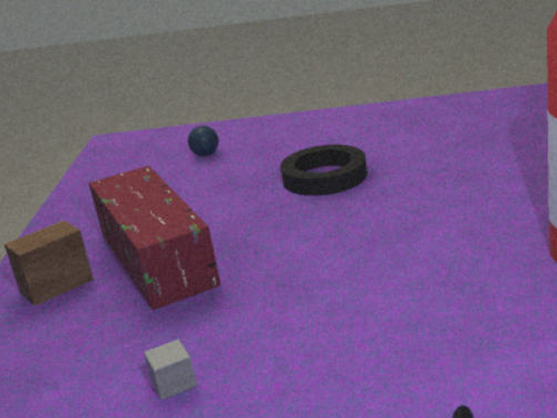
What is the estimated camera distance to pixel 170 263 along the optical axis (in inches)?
33.39

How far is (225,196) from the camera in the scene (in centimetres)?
109.1

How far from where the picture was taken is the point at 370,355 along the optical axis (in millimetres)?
730

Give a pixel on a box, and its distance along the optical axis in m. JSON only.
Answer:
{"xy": [155, 236], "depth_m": 0.847}

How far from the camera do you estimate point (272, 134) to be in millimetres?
1280

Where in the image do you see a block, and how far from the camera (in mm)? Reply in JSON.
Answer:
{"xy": [49, 262], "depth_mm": 901}

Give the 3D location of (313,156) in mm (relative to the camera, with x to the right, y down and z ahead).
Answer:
(47, -71, 1126)

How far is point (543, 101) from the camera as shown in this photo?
123.7cm

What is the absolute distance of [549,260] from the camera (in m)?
0.82

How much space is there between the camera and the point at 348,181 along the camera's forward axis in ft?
3.44

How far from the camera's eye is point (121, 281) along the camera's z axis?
3.033 ft

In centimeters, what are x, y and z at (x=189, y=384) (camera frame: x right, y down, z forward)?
(-7.6, 15.0, 72.6)
